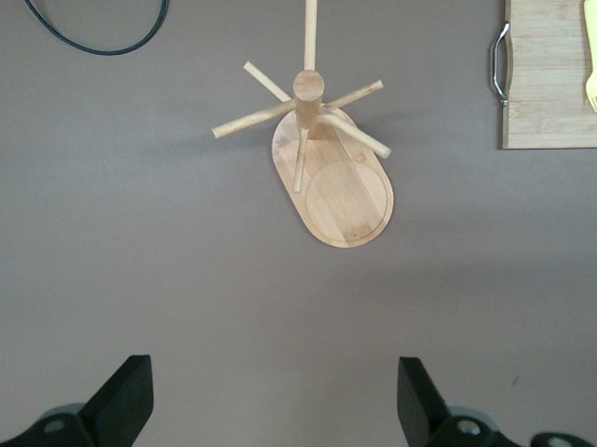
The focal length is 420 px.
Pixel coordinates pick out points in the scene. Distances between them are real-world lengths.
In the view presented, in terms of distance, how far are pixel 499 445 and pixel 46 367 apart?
0.716 m

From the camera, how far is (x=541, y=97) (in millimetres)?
587

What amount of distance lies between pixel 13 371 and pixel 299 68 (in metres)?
0.633

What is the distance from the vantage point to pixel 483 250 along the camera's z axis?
2.051 feet

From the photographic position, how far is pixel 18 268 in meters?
0.628

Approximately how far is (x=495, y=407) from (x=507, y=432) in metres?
0.046

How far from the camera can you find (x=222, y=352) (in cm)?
64.1

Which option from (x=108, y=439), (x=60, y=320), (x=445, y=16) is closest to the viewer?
(x=108, y=439)

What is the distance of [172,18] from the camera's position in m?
0.596

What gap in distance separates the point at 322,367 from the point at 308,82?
1.519 ft

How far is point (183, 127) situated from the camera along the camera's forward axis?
0.610m

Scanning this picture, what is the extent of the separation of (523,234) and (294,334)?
376 mm

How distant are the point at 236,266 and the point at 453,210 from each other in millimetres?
334

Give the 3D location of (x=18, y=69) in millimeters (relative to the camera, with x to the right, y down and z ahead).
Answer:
(-405, -223, 602)

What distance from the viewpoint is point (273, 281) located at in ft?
2.068

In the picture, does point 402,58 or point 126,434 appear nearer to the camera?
point 126,434

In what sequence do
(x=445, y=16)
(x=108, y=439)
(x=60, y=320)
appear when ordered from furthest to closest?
(x=60, y=320), (x=445, y=16), (x=108, y=439)

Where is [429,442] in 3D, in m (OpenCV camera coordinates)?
(0.032, 0.054, 0.102)

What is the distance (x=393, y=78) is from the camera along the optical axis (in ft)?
1.976

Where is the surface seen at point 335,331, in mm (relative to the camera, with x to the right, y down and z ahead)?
(57, 165, 638)

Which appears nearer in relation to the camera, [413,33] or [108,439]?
[108,439]

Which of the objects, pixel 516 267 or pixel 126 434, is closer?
pixel 126 434

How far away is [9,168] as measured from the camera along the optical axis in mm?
614
